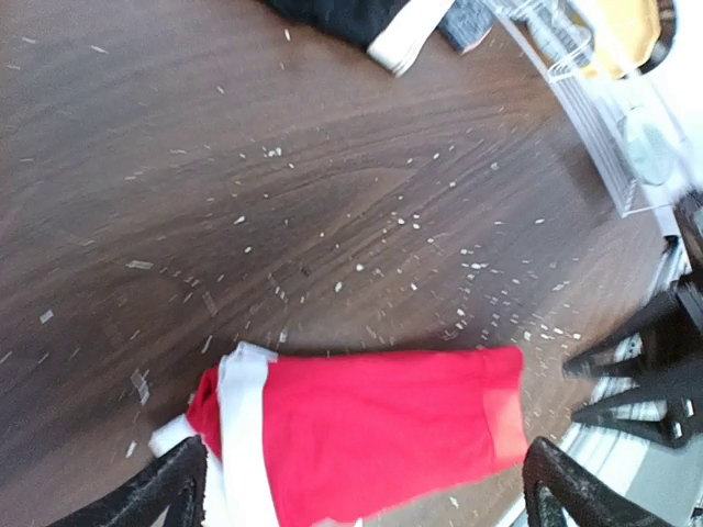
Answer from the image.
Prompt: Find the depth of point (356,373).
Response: It's roughly 189 mm from the lens.

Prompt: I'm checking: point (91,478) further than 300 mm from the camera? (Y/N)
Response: N.

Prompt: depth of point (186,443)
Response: I'd estimate 85 mm.

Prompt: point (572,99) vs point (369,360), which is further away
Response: Point (572,99), it's more distant.

